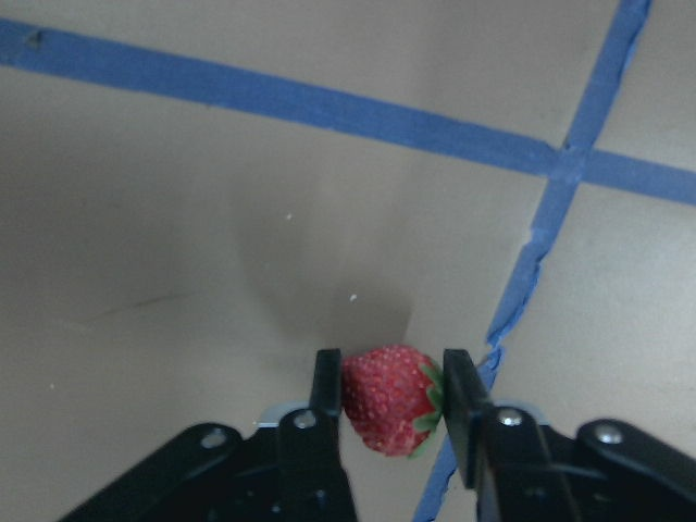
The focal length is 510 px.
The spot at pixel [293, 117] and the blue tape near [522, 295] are 0.091 metres apart.
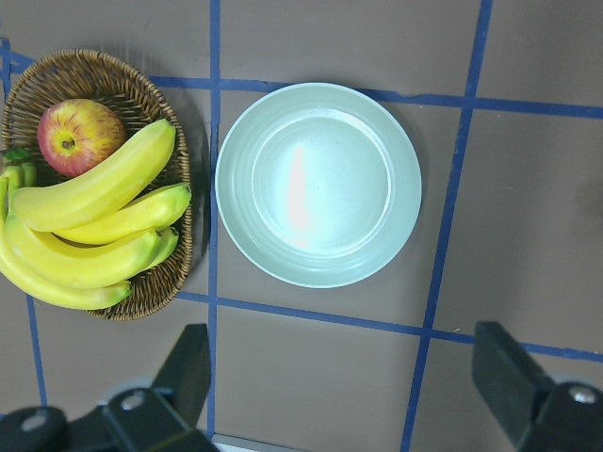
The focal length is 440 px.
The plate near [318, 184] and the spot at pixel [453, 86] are 0.151 metres apart.
